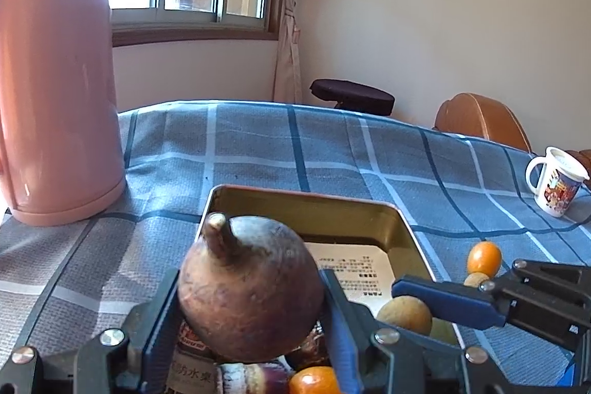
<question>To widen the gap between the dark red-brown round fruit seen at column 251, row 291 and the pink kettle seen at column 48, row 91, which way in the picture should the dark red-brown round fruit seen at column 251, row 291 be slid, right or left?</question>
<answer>right</answer>
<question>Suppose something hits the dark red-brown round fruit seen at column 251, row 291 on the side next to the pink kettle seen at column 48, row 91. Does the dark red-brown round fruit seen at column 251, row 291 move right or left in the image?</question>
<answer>right</answer>
